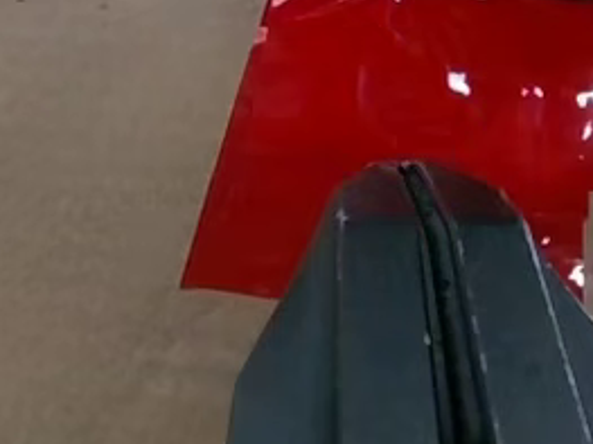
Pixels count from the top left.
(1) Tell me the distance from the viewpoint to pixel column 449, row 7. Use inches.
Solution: 4.7 in
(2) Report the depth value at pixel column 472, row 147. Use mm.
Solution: 109 mm
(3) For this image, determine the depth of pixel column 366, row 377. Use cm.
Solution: 6.3 cm
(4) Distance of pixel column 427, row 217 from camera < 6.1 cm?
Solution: no
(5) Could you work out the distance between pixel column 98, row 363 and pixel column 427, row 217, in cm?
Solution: 4.2 cm
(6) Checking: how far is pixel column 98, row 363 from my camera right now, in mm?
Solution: 99 mm
